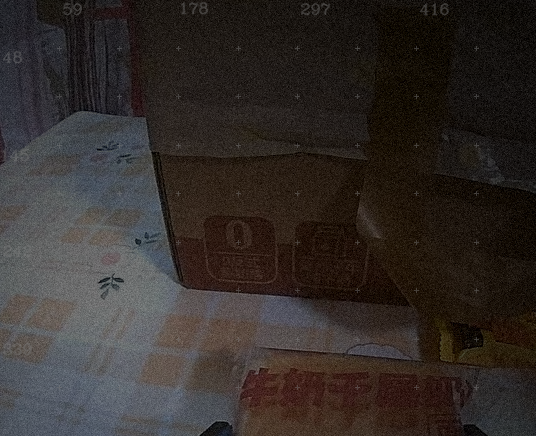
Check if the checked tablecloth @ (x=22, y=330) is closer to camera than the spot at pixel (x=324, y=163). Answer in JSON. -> {"value": false}
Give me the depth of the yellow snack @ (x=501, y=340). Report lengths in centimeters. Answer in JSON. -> {"value_cm": 21.3}
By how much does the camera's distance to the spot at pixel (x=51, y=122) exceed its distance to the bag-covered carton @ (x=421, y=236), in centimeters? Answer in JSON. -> {"value_cm": 39.6}
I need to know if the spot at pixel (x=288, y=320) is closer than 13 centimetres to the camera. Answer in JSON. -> {"value": false}
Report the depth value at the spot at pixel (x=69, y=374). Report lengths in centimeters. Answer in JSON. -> {"value_cm": 22.1}
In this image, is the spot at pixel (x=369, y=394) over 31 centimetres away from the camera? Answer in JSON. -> {"value": false}
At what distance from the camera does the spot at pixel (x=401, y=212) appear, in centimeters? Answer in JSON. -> {"value_cm": 20.2}
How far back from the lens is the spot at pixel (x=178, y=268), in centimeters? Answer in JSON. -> {"value_cm": 26.7}
